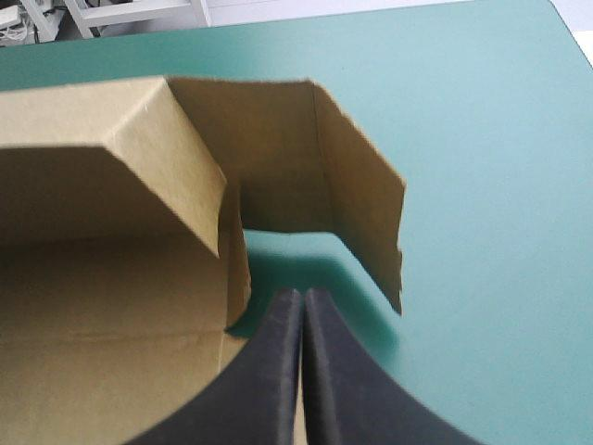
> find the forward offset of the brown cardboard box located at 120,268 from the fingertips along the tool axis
around 27.7 centimetres
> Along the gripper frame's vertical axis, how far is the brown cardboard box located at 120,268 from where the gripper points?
13.8 centimetres down
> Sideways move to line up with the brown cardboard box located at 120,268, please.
16.6 centimetres left
